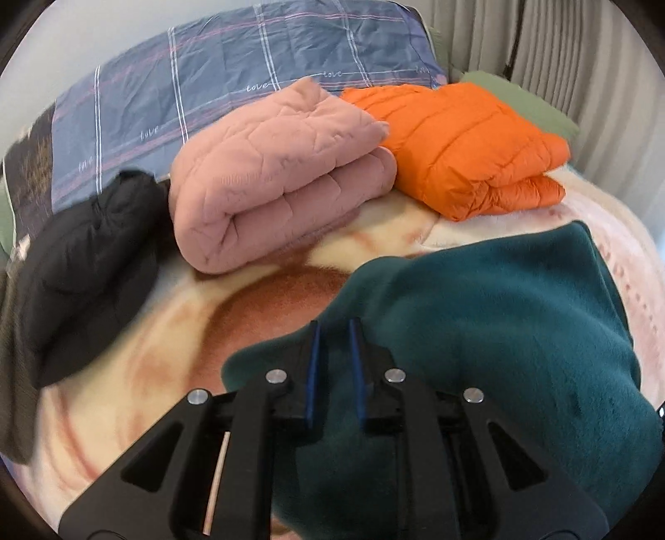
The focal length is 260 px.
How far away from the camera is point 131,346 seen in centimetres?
16.0

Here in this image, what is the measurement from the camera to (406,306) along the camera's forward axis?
12.3cm

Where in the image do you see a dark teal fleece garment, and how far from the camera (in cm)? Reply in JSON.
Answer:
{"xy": [491, 316], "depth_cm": 10.8}

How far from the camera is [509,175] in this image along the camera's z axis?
19.3 cm

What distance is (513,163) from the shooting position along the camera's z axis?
0.19 m

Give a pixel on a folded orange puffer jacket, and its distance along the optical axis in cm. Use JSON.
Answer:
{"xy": [470, 146], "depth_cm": 20.1}

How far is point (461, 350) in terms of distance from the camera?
0.337 feet

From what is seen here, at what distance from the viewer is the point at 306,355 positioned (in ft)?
0.29

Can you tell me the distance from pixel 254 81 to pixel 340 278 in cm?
74.5

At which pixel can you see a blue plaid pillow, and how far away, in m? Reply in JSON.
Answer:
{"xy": [233, 87], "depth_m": 0.594}

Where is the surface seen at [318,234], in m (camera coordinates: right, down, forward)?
(-0.012, -0.026, 0.224)

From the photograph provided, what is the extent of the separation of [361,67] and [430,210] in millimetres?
778

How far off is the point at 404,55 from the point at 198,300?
1.06 metres

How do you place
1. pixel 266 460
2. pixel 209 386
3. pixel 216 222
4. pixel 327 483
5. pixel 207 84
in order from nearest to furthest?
pixel 266 460 → pixel 327 483 → pixel 209 386 → pixel 216 222 → pixel 207 84

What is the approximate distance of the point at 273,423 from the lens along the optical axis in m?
0.06

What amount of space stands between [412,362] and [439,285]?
0.04 meters

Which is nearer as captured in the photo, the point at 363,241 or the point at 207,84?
the point at 363,241

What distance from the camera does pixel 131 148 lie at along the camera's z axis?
1.746 feet

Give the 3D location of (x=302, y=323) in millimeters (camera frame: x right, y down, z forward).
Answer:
(-21, 42, 174)

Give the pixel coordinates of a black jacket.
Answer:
[83, 266]

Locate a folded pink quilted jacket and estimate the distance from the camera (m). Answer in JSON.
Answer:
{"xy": [274, 175], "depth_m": 0.180}

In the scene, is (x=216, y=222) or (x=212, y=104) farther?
(x=212, y=104)
